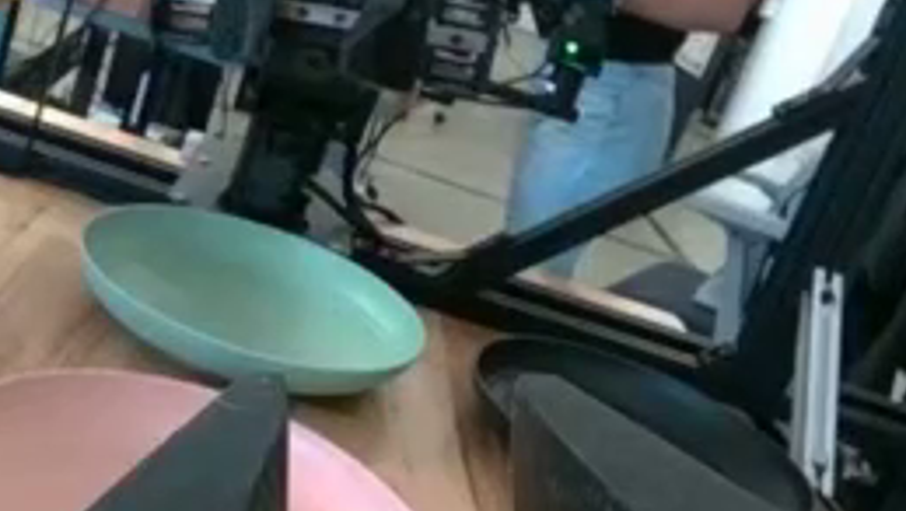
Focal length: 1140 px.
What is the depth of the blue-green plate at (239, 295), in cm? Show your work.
Physical span ≈ 18.6 cm
Opposite edges: (86, 257), (422, 353)
Span in the image = √((422 − 86)² + (353 − 257)²) = 349 px
Depth = focal length × physical span / span in the image = 1140 × 18.6 / 349 = 60.8 cm
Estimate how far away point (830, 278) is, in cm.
75.3
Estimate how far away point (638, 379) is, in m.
0.731
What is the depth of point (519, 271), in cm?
77.9
